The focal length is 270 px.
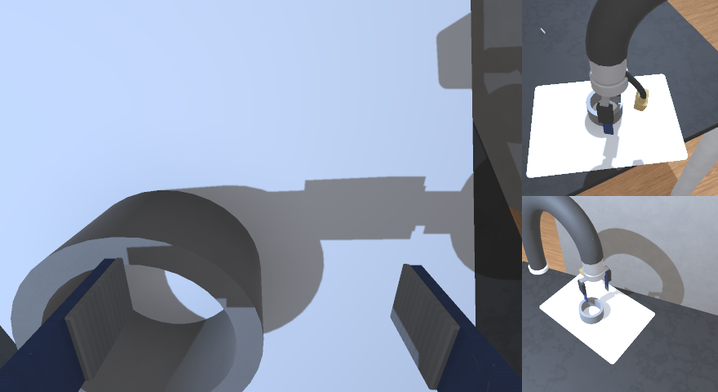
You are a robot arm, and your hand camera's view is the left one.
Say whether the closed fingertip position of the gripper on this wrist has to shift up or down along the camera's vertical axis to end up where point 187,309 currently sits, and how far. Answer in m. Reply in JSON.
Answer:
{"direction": "down", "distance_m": 0.037}

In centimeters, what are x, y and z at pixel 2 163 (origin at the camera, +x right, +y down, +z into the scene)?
(-12.3, -1.5, 13.0)

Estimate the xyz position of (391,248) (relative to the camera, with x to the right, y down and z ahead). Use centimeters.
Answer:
(7.3, 2.9, 15.2)

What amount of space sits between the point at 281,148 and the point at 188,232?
59mm

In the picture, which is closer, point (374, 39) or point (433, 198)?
point (374, 39)

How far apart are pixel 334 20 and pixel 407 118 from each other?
0.05 m

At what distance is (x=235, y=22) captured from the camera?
0.11 meters

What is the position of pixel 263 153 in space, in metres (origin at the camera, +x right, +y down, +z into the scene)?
(0.001, -0.020, 0.132)

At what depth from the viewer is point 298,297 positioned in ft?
0.53

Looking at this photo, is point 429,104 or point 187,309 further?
point 187,309

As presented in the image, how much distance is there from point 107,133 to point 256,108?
0.07m

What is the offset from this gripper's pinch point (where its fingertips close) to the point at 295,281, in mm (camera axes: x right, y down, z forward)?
(19, 18, 66)

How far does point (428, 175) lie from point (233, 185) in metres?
0.10

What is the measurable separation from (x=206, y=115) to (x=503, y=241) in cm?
17.5

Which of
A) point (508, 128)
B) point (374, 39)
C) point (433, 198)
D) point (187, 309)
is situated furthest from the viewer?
point (508, 128)

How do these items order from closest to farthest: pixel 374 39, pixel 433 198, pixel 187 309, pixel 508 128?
pixel 374 39
pixel 433 198
pixel 187 309
pixel 508 128

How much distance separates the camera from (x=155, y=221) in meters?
0.10

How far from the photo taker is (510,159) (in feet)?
2.16

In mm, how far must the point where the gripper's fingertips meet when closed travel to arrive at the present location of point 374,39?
111

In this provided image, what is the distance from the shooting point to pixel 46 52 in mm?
114

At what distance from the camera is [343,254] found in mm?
153

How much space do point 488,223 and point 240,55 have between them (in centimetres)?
15.6

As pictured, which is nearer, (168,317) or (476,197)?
(476,197)

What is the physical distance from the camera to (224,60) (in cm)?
11.7

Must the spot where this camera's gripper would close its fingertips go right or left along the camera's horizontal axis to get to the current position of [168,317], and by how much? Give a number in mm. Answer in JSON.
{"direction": "left", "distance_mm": 56}

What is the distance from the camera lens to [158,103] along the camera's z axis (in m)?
0.12

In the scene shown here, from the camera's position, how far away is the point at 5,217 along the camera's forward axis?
0.459ft
